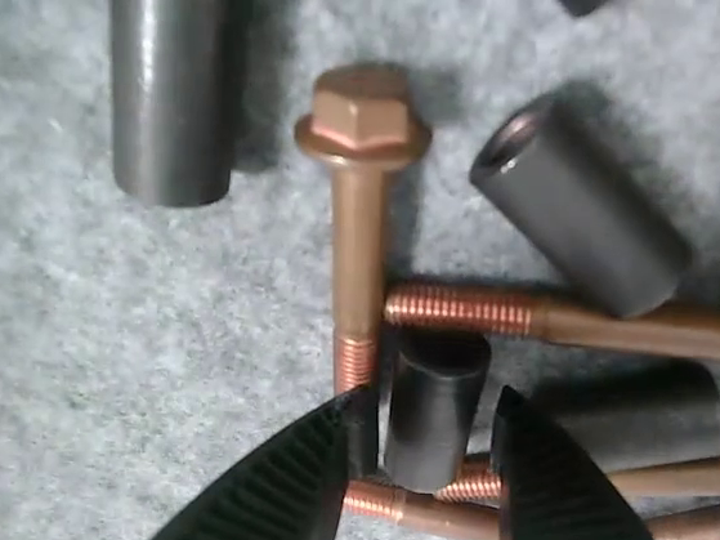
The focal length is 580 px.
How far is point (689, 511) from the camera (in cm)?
14.2
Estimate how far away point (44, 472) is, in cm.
15.9
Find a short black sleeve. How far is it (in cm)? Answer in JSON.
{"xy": [437, 410], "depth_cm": 10.7}
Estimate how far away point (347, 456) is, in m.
0.117
